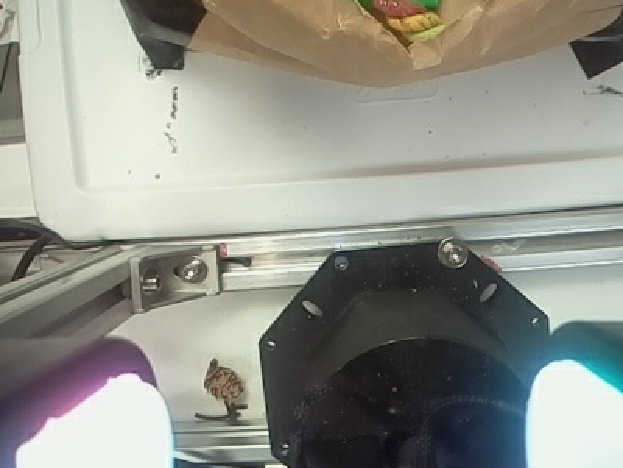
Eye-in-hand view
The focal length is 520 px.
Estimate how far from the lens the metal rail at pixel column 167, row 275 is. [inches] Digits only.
11.7
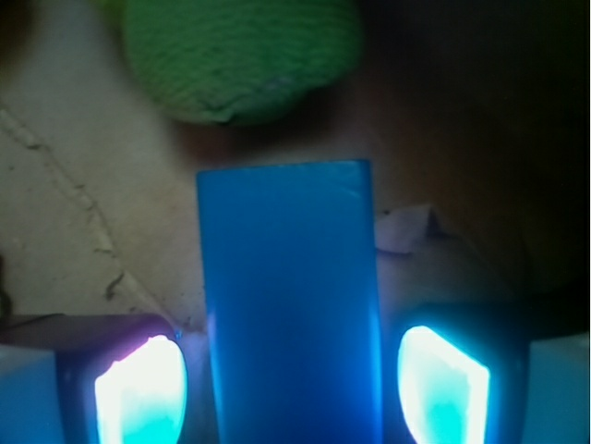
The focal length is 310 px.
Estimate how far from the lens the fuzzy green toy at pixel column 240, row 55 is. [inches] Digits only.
1.9
